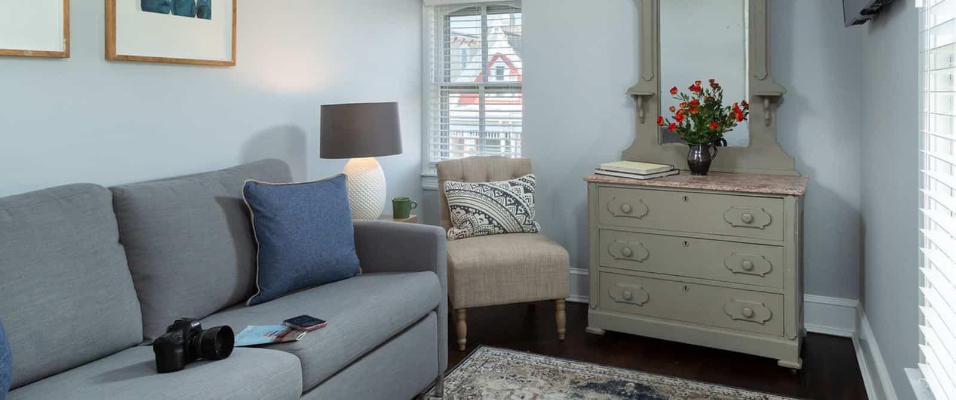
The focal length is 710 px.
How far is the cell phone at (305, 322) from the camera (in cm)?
207.8
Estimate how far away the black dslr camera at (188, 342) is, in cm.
177.9
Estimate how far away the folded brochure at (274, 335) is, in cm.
199.9
